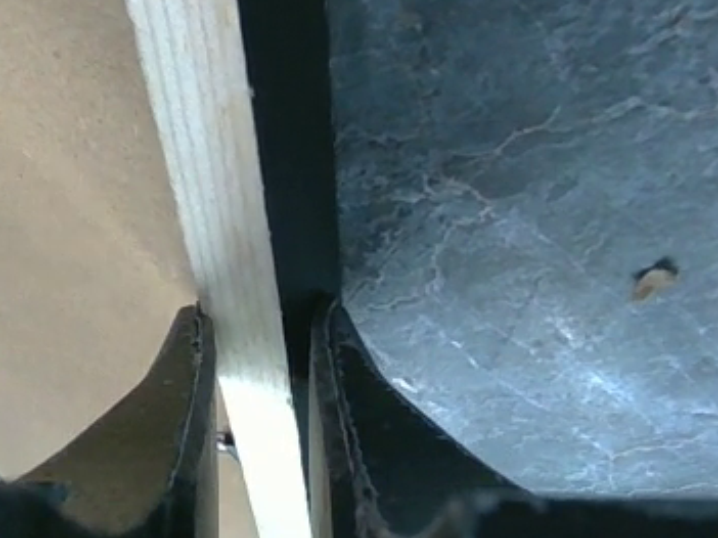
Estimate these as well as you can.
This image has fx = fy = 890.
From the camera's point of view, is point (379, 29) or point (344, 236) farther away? point (344, 236)
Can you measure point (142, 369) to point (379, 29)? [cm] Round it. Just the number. 12
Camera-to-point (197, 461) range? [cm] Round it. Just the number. 8
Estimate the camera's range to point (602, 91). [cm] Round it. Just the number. 10
